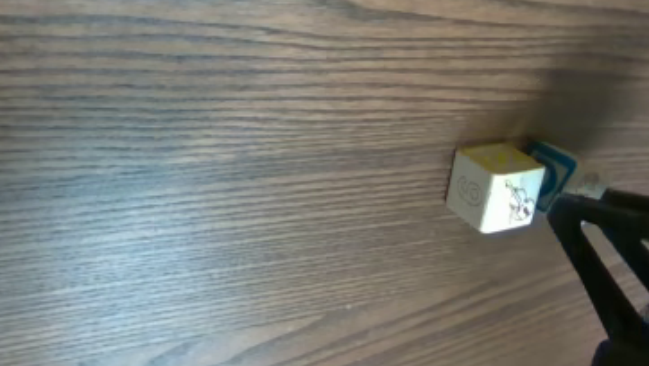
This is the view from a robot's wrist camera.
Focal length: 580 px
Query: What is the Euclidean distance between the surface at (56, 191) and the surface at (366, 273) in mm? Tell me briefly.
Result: Roughly 156 mm in a straight line.
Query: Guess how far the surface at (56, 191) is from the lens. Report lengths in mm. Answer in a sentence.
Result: The camera is 207 mm from the surface at (56, 191).
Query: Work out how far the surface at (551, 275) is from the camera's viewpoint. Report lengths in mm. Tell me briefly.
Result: Maybe 369 mm.
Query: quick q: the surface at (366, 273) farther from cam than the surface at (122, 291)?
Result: yep
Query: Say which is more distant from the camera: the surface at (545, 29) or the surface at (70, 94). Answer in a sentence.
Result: The farther one is the surface at (545, 29).
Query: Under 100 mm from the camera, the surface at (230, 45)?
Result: nope
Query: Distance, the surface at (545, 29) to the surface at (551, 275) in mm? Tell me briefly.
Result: Roughly 161 mm in a straight line.
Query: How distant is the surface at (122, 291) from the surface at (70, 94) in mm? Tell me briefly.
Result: About 89 mm, straight-line.
